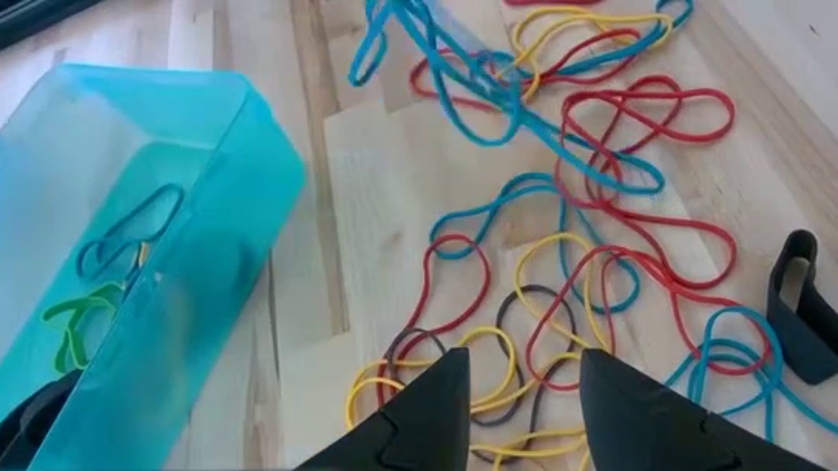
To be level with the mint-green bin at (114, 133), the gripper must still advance 28cm.
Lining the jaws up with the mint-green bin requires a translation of 28cm left and 3cm up.
